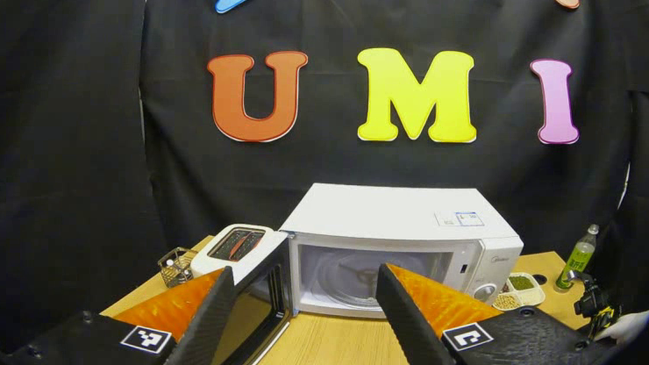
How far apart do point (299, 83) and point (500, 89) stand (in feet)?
1.881

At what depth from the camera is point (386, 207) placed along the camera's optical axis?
50.5 centimetres

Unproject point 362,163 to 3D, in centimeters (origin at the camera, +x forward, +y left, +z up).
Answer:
(74.8, -10.3, 5.6)

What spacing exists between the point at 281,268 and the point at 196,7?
2.873 feet

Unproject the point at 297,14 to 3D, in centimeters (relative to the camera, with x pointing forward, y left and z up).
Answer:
(65.1, 7.2, 53.2)

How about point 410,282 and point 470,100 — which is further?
point 470,100

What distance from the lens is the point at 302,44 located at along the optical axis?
67.8 centimetres

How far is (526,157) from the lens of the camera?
657mm

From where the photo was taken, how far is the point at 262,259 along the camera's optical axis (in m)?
0.360

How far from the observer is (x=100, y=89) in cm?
58.6

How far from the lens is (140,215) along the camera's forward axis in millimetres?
776

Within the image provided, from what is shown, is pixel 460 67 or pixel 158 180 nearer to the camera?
pixel 460 67

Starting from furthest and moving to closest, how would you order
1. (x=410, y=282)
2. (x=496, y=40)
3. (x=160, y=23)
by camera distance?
(x=160, y=23) > (x=496, y=40) > (x=410, y=282)

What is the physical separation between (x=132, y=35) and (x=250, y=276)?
881 millimetres

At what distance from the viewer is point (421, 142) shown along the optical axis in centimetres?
71.5

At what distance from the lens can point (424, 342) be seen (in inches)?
3.25

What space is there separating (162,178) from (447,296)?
91.6cm

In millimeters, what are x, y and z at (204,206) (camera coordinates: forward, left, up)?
(837, 380, -95)

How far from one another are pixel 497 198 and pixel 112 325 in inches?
34.17

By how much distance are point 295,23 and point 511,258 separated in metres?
0.803

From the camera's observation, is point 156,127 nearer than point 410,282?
No

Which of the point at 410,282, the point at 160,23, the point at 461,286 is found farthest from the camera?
the point at 160,23

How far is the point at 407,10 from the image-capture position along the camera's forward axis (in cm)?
61.4
